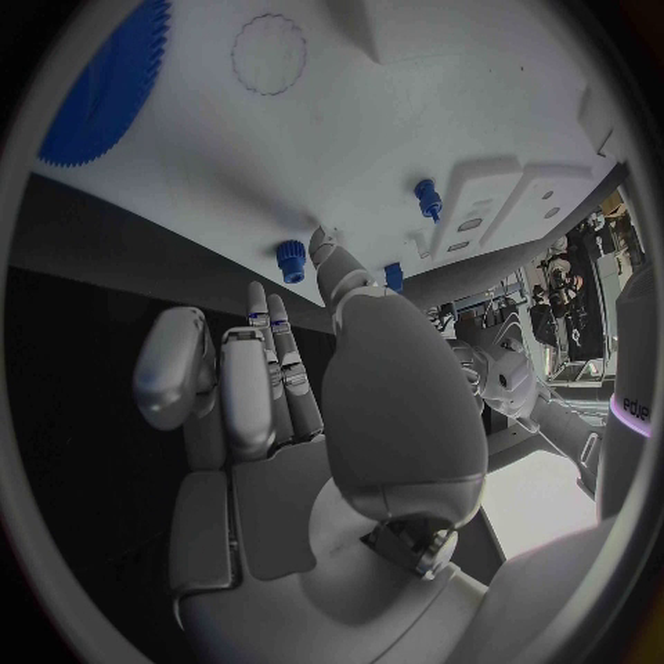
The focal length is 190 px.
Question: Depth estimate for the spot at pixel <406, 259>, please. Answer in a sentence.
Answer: It's 192 mm away.

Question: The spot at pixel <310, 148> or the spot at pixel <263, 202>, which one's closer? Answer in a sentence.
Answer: The spot at pixel <310, 148> is nearer the lens.

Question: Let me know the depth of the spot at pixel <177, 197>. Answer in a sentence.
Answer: I'd estimate 62 mm.

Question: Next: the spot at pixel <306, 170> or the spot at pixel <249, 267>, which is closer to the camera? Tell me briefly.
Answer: Closer: the spot at pixel <306, 170>

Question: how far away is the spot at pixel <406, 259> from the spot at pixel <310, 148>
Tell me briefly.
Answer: Roughly 158 mm in a straight line.

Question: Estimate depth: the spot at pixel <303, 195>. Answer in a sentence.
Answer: It's 90 mm away.

